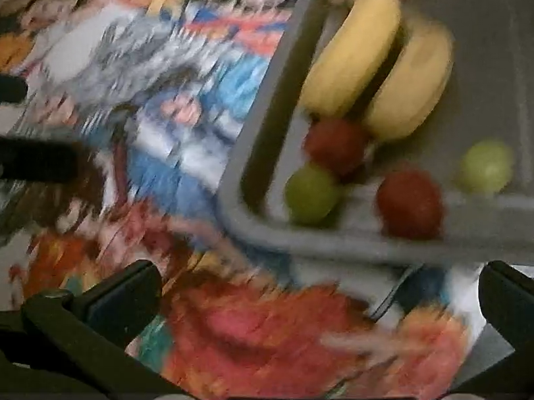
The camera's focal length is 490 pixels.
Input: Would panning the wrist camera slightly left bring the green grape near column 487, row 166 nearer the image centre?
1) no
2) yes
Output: 1)
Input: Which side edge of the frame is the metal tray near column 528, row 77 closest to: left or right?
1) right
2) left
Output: 1)
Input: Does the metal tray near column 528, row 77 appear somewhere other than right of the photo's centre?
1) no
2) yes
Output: 1)
